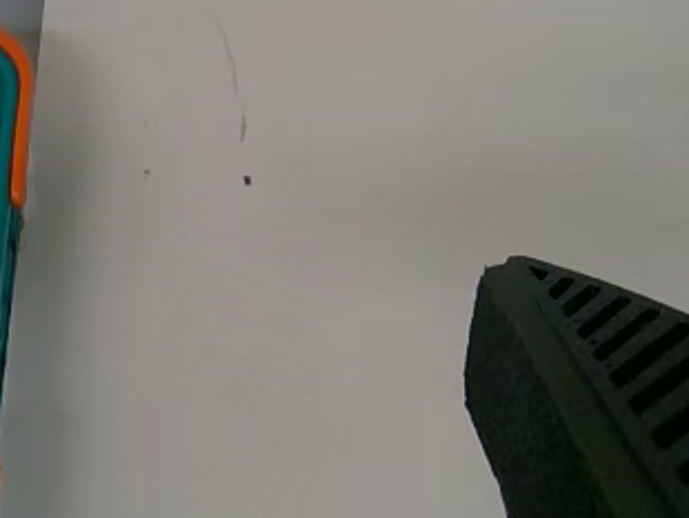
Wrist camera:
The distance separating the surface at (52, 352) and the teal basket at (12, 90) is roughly fourteen centimetres.
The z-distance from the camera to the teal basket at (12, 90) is forty-three centimetres.
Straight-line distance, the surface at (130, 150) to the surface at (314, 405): eighteen centimetres.
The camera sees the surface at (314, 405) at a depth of forty-five centimetres.
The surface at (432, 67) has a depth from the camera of fifty-five centimetres.
